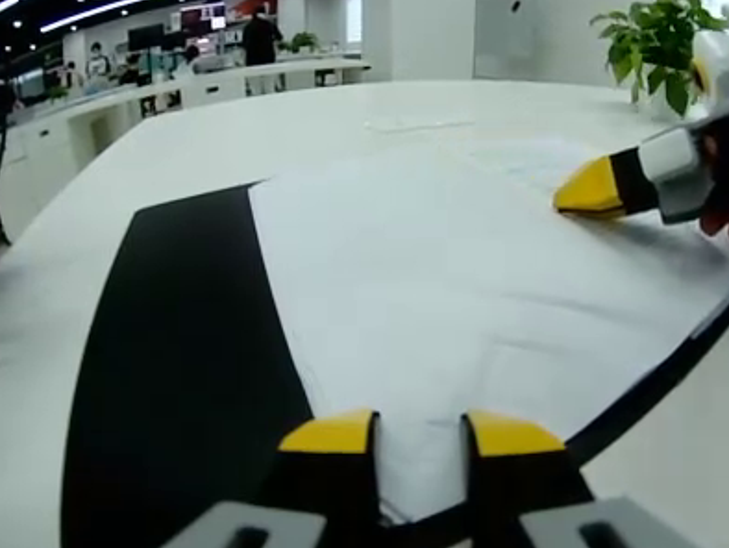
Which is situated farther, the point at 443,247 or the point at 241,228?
the point at 241,228

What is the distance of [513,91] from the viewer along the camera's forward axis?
86.2cm

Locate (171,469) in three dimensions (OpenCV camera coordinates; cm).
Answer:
(-7.0, 6.9, 11.2)

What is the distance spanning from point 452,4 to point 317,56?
2.569 metres

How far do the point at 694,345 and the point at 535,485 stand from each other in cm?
13.2

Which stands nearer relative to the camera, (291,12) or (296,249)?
(296,249)

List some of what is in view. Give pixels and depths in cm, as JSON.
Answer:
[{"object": "potted plant", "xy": [668, 36], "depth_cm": 52.8}]

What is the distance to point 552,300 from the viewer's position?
0.534ft

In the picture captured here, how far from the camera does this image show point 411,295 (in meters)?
0.181

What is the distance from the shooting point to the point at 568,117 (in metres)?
0.568

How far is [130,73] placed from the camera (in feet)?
13.967

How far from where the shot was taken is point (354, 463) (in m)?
0.088

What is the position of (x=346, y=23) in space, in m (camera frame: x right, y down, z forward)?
(-0.451, -4.379, 5.853)

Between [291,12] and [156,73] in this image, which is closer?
[156,73]

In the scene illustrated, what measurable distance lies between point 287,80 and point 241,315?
490.4cm

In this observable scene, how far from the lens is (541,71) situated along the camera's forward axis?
2747 millimetres

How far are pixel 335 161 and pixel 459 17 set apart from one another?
2.877m

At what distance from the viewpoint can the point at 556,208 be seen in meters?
0.227
